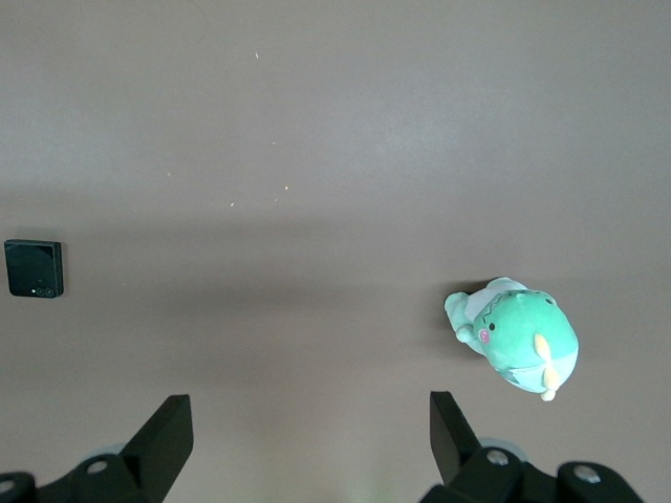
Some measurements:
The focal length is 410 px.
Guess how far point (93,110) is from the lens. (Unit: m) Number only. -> 0.556
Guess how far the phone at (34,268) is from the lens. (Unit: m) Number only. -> 0.587
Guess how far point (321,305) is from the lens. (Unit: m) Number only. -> 0.600
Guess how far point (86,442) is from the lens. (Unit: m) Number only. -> 0.656
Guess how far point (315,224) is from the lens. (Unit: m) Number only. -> 0.577
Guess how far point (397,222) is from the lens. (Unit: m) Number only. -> 0.573
